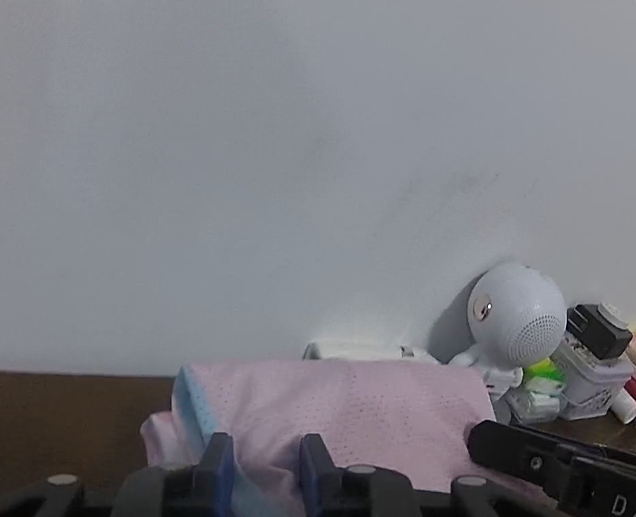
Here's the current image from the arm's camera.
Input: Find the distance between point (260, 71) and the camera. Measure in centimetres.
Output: 27.4 centimetres.
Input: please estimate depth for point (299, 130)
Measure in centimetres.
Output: 30.0 centimetres.
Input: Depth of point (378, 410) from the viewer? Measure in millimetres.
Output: 185 millimetres.
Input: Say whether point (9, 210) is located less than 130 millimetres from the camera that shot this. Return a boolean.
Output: False
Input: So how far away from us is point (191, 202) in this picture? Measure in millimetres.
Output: 298 millimetres.
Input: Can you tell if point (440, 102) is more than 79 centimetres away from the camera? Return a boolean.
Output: False
